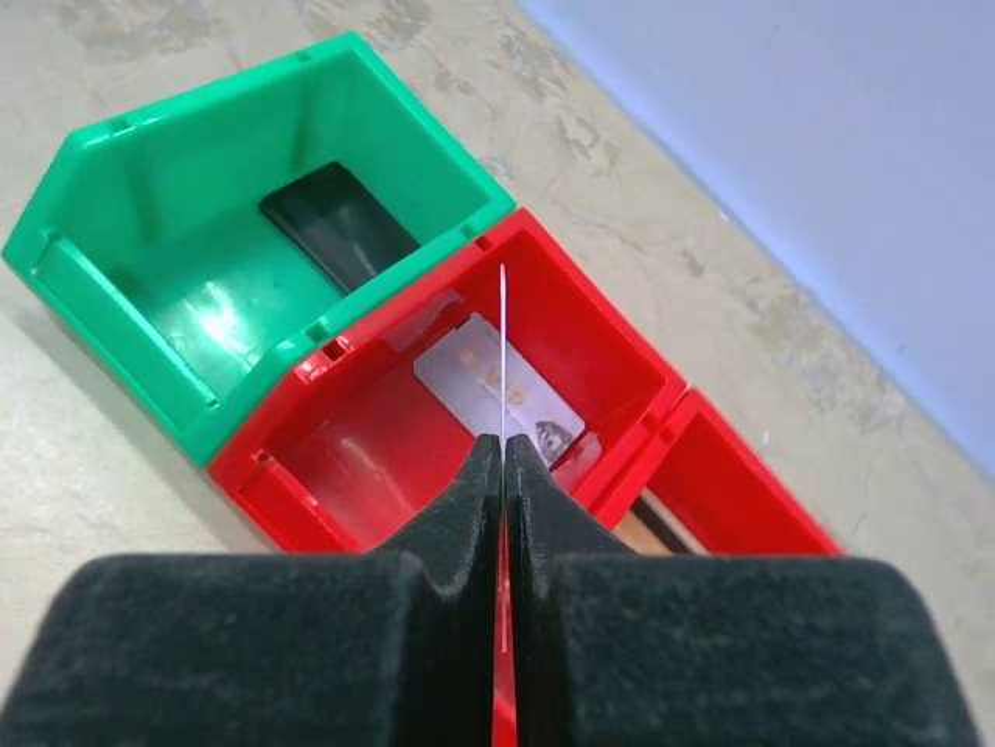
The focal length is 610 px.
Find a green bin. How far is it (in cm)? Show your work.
Position in the image: (143, 237)
Opposite edges: (85, 342), (399, 82)
Apparent size = √((399 - 85)² + (342 - 82)²) = 408 px
True size ≈ 18.2 cm
Distance = focal length × true size / apparent size = 610 × 18.2 / 408 = 27.2 cm
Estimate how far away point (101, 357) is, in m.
0.245
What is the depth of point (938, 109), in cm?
38.4
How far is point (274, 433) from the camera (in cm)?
24.1
